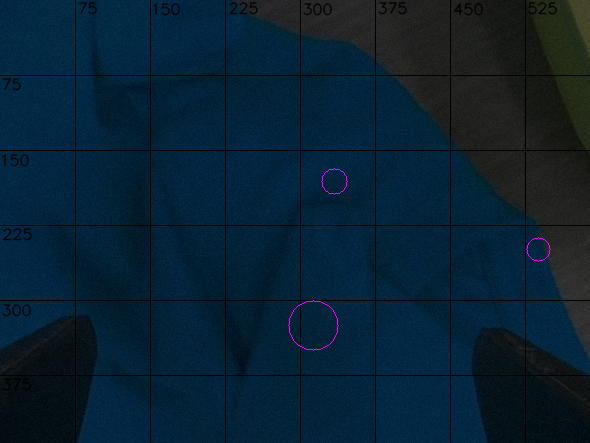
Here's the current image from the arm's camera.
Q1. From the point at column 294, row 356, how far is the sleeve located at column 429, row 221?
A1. 6.5 centimetres

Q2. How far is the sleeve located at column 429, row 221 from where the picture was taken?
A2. 23.1 centimetres

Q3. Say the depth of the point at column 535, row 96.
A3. 24.7 centimetres

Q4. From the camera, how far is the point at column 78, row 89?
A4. 21.7 centimetres

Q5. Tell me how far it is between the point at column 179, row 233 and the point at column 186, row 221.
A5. 0.5 centimetres

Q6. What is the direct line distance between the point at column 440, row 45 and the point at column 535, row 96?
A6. 3.9 centimetres

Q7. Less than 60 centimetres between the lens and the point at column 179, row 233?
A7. yes

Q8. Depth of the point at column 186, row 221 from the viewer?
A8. 24.0 centimetres

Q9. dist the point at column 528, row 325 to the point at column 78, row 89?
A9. 16.9 centimetres

